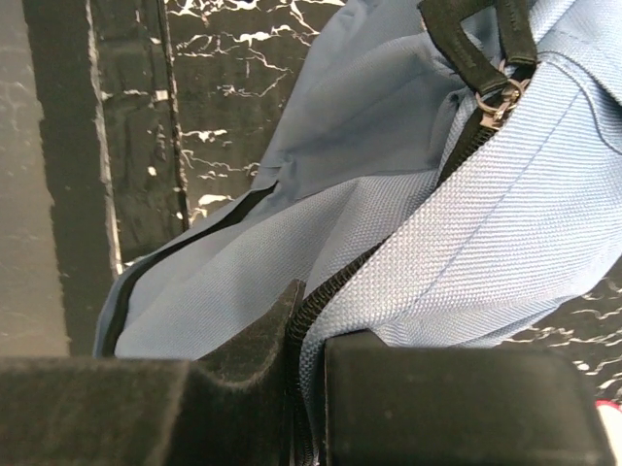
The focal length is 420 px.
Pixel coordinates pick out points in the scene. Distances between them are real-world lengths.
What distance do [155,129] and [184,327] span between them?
11.25 inches

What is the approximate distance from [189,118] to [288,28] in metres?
0.14

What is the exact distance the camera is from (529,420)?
0.096 feet

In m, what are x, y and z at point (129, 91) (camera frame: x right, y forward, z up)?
(-0.176, 0.418, 0.137)

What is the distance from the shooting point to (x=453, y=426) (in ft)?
0.10

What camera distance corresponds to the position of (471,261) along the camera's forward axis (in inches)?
4.29

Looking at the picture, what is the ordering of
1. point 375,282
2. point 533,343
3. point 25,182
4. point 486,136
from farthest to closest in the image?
point 533,343 → point 25,182 → point 486,136 → point 375,282

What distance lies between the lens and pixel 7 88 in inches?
15.85

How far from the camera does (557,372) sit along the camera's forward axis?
3.3cm

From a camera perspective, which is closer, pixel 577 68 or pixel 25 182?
pixel 577 68

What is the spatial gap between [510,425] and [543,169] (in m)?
0.11

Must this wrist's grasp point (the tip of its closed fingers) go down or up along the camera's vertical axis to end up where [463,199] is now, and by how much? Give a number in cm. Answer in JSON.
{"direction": "up", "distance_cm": 2.8}

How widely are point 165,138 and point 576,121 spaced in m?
0.38

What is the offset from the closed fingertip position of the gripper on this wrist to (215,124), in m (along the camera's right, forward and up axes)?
(-0.095, 0.277, 0.127)

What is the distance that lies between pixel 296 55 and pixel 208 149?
0.13 meters

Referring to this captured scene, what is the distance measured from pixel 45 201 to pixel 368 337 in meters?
0.41

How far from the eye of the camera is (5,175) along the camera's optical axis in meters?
0.40

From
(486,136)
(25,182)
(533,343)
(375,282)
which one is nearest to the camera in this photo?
(375,282)

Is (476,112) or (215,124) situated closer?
(476,112)

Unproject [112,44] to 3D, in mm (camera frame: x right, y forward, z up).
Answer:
(-191, 416, 183)

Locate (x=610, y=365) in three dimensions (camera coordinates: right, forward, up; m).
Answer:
(0.359, 0.480, -0.159)

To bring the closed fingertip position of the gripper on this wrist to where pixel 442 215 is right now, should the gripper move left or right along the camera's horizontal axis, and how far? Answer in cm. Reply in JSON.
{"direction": "right", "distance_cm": 3.4}

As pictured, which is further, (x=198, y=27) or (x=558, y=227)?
(x=198, y=27)

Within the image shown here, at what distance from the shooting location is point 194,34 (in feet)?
1.40

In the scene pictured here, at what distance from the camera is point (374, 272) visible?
3.95 inches

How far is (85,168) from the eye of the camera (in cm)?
40.9

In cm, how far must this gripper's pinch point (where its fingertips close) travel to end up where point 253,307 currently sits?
3.6
